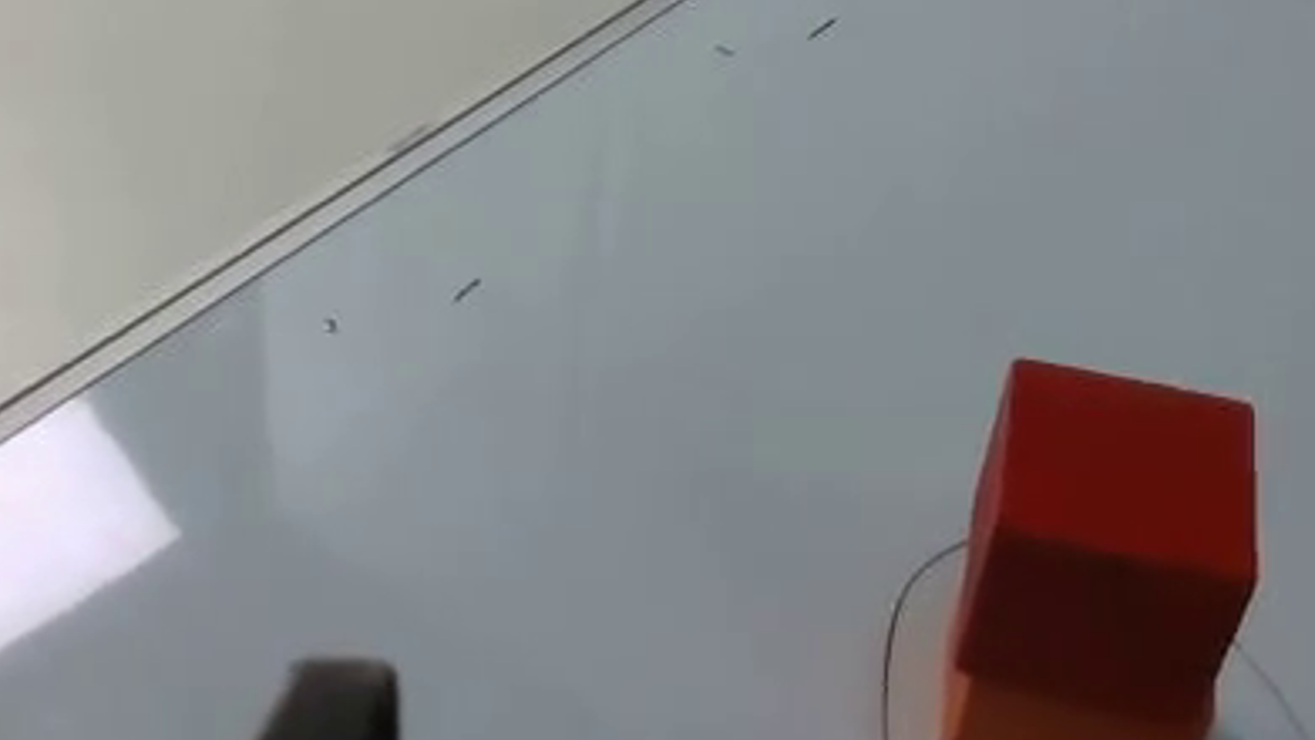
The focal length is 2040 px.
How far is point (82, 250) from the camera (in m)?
0.629
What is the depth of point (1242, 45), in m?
0.708
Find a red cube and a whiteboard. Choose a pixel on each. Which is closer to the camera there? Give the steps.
Red cube: at (1114, 570), depth ≈ 40.7 cm
Whiteboard: at (593, 422), depth ≈ 56.4 cm
Compare the depths: 40.7 < 56.4
Closer to the camera: red cube
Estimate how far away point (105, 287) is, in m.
0.616
